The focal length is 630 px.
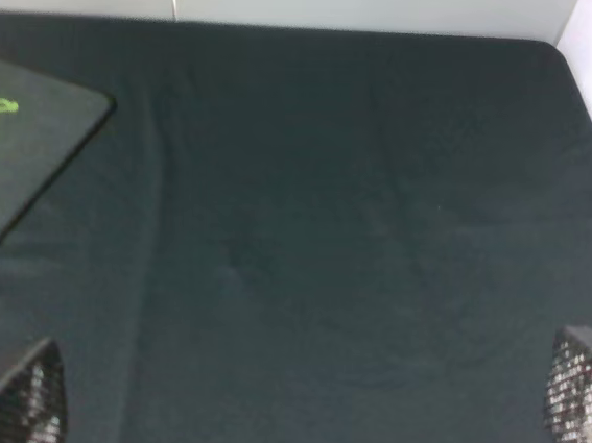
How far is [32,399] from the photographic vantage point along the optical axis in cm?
10.8

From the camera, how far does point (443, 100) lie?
0.59 metres

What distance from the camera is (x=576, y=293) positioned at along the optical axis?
0.47 metres

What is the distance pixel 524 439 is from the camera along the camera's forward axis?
0.40 metres

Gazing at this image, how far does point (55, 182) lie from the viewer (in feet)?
1.64

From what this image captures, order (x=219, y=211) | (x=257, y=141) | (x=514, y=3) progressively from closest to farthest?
1. (x=219, y=211)
2. (x=257, y=141)
3. (x=514, y=3)

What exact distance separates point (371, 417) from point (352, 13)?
1.373ft

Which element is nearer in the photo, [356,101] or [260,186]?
[260,186]

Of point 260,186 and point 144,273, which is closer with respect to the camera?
point 144,273

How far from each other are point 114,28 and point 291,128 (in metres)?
0.22

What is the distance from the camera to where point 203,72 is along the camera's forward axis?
23.50 inches

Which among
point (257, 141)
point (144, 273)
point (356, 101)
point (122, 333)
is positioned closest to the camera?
point (122, 333)

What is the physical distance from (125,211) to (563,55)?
0.46 metres

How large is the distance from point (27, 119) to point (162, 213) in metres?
0.16

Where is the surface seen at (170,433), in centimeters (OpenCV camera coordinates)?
(-7.6, 12.9, 38.4)

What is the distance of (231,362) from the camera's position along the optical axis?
0.41m

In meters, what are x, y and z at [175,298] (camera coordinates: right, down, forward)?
(-0.084, 0.054, 0.441)

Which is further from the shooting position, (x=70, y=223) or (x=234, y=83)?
(x=234, y=83)

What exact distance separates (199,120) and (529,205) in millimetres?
288

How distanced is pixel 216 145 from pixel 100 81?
13.5 cm

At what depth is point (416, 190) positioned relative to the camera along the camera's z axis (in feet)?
1.71

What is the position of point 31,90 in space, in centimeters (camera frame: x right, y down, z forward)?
(-23.5, -11.7, 56.0)

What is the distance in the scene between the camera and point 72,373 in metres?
0.40
